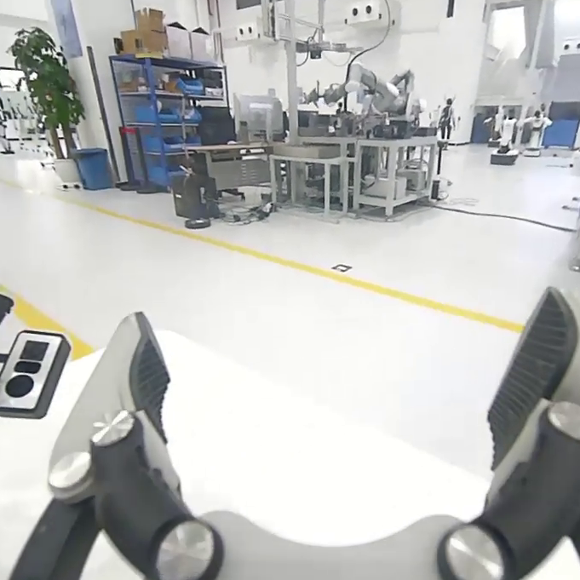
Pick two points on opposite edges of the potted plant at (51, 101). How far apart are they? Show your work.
Physical size ~ 49.7 cm
Edges: (37, 107), (76, 92)
Size in the image = sqrt((76 - 37)**2 + (107 - 92)**2) = 42 px
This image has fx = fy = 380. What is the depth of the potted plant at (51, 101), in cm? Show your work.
Depth = focal length * physical size / size in the image = 380 * 49.7 / 42 = 449.7 cm
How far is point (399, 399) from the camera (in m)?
1.61
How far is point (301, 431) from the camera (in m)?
0.50
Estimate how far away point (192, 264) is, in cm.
293.0
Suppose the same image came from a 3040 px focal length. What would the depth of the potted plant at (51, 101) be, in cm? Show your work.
Depth = focal length * physical size / size in the image = 3040 * 49.7 / 42 = 3597.3 cm
